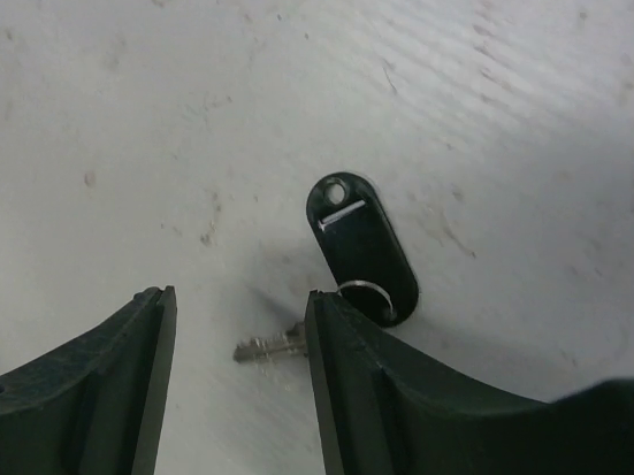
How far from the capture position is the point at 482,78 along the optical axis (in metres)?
0.14

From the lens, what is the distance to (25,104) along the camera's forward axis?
0.663ft

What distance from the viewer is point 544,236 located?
13.8 cm

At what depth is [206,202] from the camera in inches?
6.87

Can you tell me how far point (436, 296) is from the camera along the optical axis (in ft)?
0.49

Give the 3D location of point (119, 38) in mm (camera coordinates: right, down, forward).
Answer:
(-74, -75, 179)

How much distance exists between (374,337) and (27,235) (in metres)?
0.18

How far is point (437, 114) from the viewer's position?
14.3cm

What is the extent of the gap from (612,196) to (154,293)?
118 mm

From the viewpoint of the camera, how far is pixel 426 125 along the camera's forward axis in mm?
145

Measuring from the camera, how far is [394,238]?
151 millimetres

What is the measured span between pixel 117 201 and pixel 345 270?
9.7 centimetres

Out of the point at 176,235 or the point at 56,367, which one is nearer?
the point at 56,367

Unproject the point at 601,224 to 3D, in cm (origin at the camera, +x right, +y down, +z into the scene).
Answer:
(7.0, -0.3, 13.3)

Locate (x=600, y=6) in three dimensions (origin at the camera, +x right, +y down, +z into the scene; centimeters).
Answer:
(6.7, -5.5, 12.8)

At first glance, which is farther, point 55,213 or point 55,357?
point 55,213

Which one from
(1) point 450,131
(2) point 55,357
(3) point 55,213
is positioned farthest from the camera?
(3) point 55,213

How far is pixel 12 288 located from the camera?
0.22 meters

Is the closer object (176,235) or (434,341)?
(434,341)

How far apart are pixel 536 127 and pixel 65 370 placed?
0.12 metres

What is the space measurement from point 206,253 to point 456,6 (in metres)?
0.11

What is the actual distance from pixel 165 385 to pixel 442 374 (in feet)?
0.27

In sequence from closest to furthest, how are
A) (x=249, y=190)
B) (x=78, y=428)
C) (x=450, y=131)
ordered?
(x=78, y=428)
(x=450, y=131)
(x=249, y=190)
